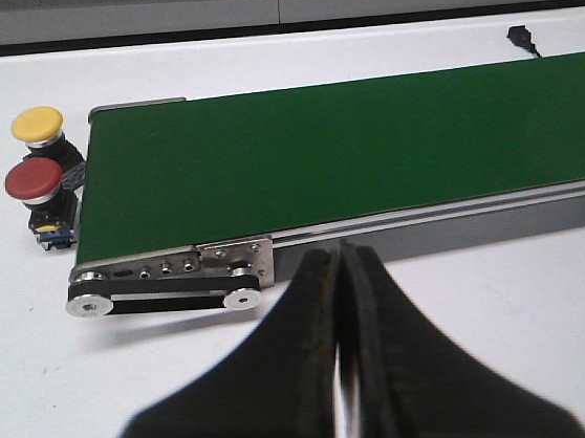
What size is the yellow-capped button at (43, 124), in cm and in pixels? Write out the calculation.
Real span ≈ 3.7 cm
Endpoints: (13, 124), (61, 124)
Span in the image = 61 - 13 = 48 px
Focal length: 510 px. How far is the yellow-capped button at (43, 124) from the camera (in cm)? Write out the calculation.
Distance from the camera = focal length × real span / span in the image = 510 × 3.7 / 48 = 39.3 cm
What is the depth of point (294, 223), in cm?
36.8
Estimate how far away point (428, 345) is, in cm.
7.8
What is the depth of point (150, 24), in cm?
59.9
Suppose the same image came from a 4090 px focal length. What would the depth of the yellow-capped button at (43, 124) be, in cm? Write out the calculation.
Distance from the camera = focal length × real span / span in the image = 4090 × 3.7 / 48 = 315.3 cm
